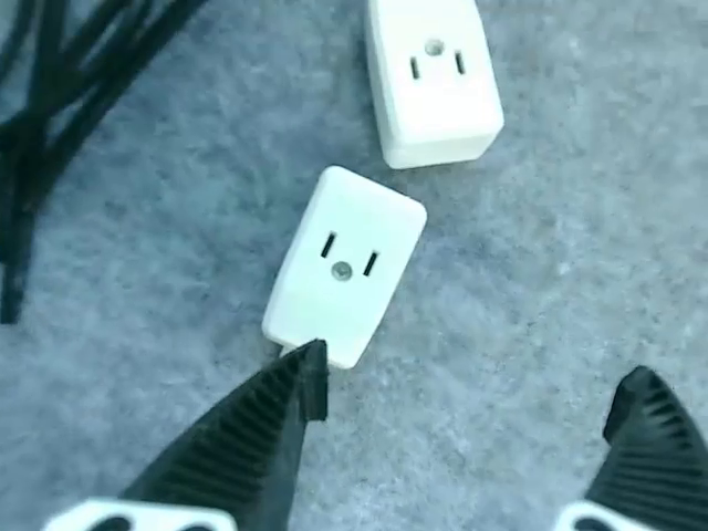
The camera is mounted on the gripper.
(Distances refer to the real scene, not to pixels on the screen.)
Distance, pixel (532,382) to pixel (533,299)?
2.7cm
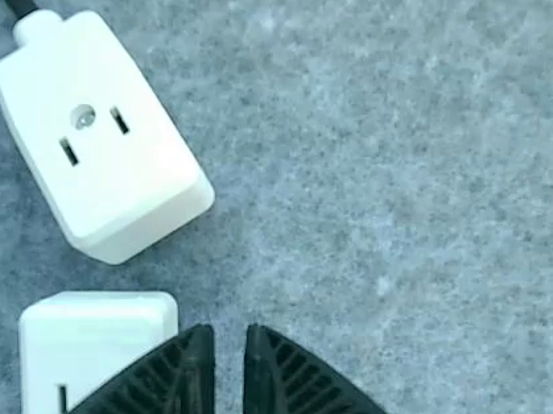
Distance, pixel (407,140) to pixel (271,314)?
5.5cm
